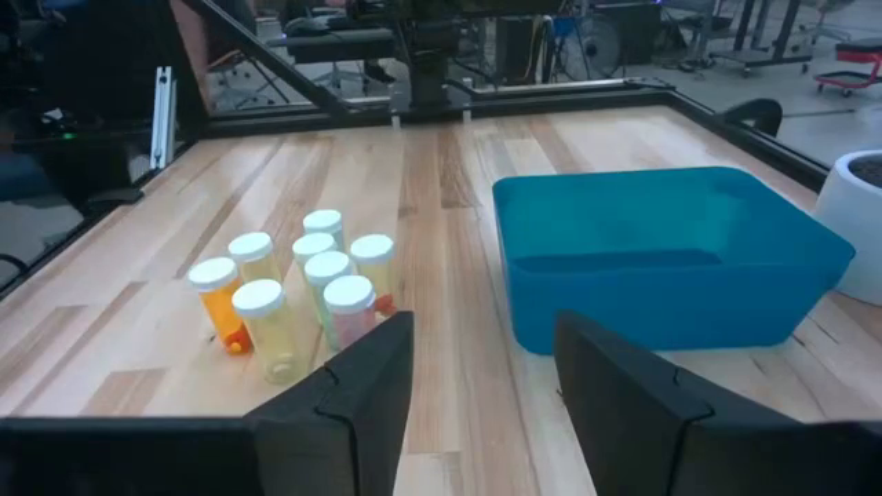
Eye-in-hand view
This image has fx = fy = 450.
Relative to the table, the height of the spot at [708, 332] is 1.7 centimeters.
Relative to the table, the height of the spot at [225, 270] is 6.2 centimeters.
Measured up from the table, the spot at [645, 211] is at 3.5 centimeters.
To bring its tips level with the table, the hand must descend 13.3 centimeters.
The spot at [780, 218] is 6.0 centimeters above the table.
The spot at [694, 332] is 1.7 centimeters above the table.
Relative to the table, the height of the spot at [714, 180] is 6.0 centimeters.
